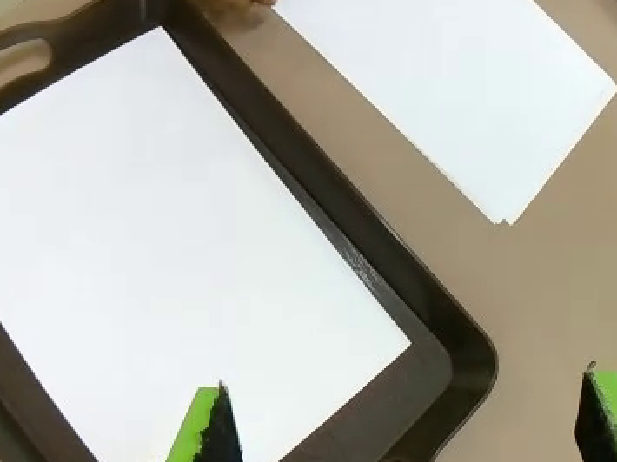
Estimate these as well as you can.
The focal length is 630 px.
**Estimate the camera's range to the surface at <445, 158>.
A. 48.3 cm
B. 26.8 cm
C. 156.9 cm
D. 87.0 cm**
A

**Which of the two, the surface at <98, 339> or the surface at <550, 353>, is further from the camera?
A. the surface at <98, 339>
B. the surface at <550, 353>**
B

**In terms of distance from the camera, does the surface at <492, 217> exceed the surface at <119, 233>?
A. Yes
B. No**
A

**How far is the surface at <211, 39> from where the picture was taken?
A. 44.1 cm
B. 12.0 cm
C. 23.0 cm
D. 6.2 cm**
A

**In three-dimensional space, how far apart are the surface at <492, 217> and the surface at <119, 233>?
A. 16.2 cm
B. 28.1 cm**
B

